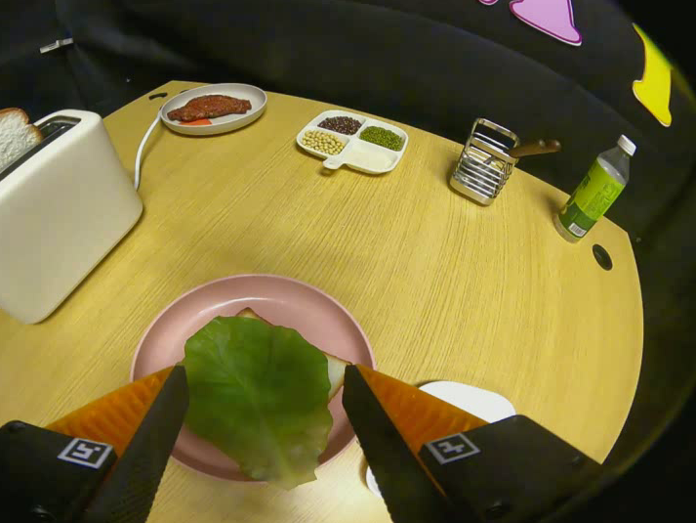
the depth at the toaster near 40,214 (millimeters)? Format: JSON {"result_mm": 176}
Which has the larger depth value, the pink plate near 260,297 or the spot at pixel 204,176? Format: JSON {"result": "spot at pixel 204,176"}
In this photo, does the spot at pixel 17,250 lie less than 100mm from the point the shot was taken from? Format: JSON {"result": false}
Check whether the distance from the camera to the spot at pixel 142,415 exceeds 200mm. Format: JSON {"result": false}
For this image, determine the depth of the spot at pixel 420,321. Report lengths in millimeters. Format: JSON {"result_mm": 313}
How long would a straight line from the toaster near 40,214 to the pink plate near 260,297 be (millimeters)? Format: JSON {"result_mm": 225}
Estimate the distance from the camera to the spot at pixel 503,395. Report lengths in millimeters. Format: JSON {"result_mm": 272}
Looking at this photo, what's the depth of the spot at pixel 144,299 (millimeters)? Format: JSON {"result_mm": 274}
